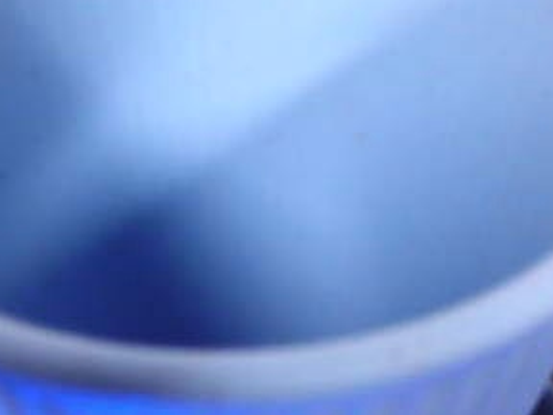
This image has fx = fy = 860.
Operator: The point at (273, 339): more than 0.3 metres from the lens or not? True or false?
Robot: False.
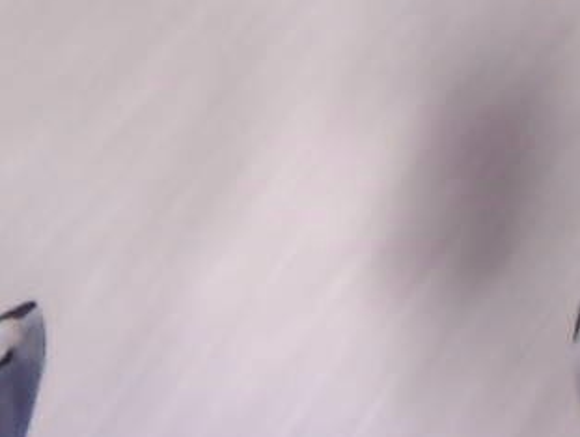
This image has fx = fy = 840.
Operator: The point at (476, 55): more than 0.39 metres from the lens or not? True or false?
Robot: False.
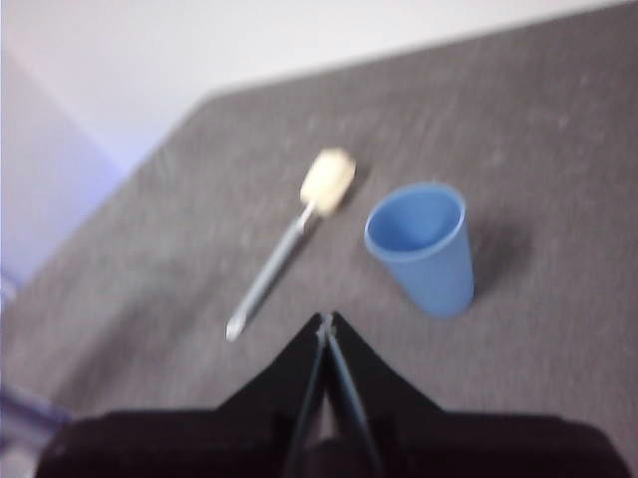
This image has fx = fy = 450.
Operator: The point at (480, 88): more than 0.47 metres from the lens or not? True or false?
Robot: True.
